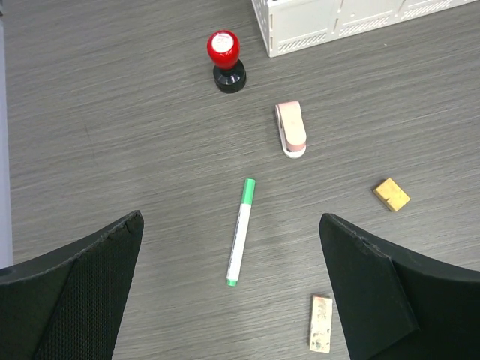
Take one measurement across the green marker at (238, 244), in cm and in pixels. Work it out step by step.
Physical span ≈ 12.1 cm
Endpoints: (231, 285), (251, 179)
Apparent span = √((251 − 231)² + (285 − 179)²) = 108 px
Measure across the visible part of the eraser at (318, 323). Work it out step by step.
Physical span ≈ 2.1 cm
Endpoints: (310, 323), (330, 324)
Apparent span = √((330 − 310)² + (324 − 323)²) = 20 px
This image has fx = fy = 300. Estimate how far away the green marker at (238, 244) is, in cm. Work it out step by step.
Depth = focal length × physical span / apparent span = 300 × 12.1 / 108 = 33.6 cm
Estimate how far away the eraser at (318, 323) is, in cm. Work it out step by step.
Depth = focal length × physical span / apparent span = 300 × 2.1 / 20 = 31.5 cm
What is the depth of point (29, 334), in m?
0.068
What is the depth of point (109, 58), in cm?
41.0
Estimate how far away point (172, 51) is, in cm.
40.2
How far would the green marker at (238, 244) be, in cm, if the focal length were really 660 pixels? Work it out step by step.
Depth = focal length × physical span / apparent span = 660 × 12.1 / 108 = 73.9 cm
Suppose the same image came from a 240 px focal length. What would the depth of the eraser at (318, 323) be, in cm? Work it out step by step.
Depth = focal length × physical span / apparent span = 240 × 2.1 / 20 = 25.2 cm
